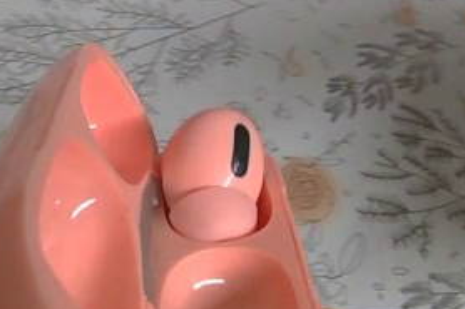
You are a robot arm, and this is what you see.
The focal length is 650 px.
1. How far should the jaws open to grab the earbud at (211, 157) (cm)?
1.4
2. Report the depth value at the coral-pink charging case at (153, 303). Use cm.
7.2
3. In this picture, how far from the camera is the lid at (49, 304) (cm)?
5.1
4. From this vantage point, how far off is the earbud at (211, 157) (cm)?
8.8
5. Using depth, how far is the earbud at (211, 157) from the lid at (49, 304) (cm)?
4.0
